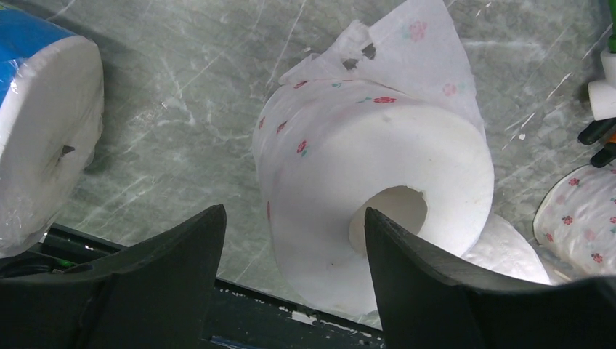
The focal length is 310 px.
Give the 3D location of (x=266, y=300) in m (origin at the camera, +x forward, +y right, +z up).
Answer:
(0.307, -0.040, -0.122)

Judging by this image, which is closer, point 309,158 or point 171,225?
point 309,158

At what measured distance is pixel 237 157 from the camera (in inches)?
9.27

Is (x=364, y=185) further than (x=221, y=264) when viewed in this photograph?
No

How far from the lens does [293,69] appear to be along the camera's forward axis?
0.705 ft

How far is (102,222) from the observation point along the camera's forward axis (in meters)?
0.235

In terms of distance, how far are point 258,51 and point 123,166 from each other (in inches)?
4.88

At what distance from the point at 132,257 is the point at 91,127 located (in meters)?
0.133

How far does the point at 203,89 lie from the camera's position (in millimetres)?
209

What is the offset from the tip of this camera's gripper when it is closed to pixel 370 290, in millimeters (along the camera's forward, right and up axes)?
(11, 38, -41)

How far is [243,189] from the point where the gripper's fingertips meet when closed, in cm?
10.9

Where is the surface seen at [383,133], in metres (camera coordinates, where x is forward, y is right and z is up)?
(0.122, 0.030, 0.017)

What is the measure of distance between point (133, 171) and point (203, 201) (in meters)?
0.054

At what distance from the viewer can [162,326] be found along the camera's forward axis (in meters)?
0.084

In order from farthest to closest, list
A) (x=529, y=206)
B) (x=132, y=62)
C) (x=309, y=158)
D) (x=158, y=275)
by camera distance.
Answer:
1. (x=529, y=206)
2. (x=132, y=62)
3. (x=309, y=158)
4. (x=158, y=275)

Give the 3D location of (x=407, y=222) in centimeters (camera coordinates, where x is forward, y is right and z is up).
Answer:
(15.2, 4.9, -2.3)

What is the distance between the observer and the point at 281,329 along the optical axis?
0.329 m

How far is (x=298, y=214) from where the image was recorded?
0.427 feet

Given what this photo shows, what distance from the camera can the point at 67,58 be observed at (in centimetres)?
13.0

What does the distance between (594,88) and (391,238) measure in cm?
28.3

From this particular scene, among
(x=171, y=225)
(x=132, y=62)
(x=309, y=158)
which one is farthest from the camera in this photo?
(x=171, y=225)

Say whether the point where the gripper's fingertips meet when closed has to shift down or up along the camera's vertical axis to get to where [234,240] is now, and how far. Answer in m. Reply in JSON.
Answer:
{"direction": "down", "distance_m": 0.037}

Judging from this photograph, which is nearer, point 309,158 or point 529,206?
point 309,158

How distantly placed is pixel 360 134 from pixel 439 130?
34 mm

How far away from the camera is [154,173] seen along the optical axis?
0.227 metres

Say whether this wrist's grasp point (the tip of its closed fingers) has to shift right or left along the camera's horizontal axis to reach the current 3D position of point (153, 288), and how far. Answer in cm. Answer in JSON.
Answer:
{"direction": "left", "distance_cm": 3.3}

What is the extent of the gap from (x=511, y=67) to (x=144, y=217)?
31.6cm
